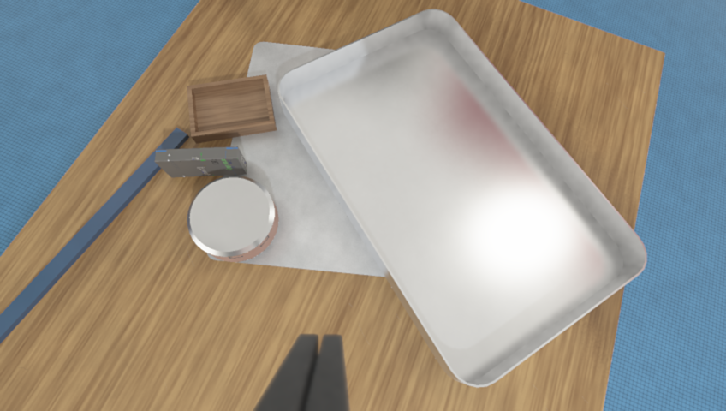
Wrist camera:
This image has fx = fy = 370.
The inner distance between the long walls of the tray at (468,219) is 239mm.
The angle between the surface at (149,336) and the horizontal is 0 degrees.
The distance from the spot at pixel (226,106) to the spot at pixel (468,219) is 310mm.
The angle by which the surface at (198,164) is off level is 90 degrees.
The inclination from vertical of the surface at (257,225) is 90 degrees.
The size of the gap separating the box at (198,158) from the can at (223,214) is 14mm.
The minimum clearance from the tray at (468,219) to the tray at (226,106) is 10mm.
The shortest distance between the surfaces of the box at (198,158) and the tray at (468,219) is 66mm.
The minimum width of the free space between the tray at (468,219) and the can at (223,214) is 62mm.
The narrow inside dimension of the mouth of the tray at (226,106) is 58mm.
